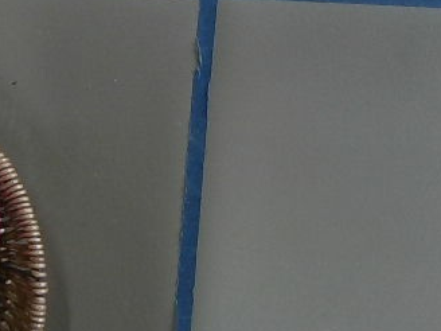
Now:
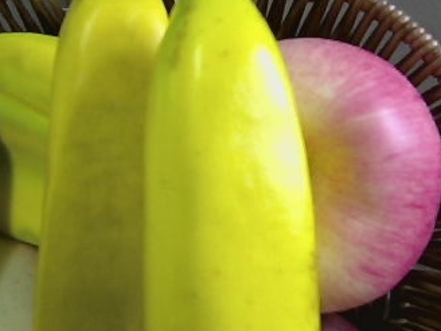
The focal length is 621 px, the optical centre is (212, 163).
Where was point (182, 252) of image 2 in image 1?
out of view
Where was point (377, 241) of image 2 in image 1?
out of view
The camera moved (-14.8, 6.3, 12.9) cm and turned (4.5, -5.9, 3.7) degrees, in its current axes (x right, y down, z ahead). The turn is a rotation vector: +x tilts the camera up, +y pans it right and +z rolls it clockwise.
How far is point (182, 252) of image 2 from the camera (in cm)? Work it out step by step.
Match in image 1: out of view, so can't triangulate
Depth by eye ≈ 13.4 cm
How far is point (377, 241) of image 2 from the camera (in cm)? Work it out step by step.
Match in image 1: out of view, so can't triangulate
Depth by eye ≈ 16.5 cm
